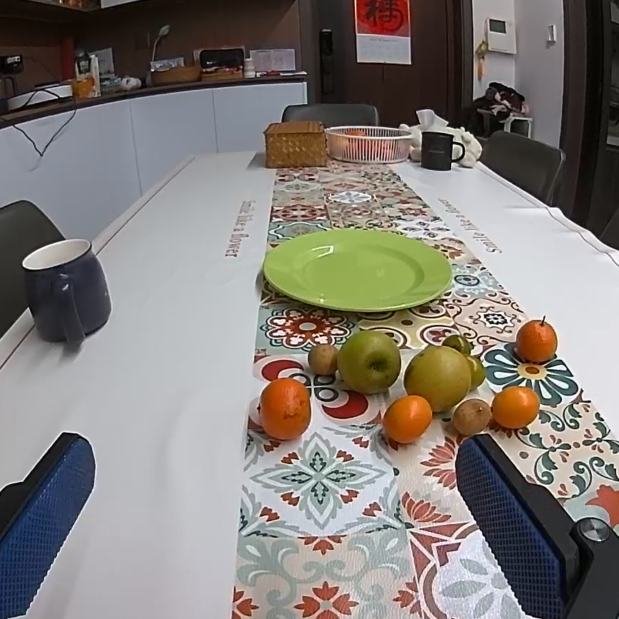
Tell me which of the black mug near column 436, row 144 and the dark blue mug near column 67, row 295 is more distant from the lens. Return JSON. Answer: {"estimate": "black mug"}
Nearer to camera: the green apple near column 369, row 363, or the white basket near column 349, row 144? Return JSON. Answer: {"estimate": "green apple"}
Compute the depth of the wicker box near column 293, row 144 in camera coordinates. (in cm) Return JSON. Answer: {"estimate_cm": 105.2}
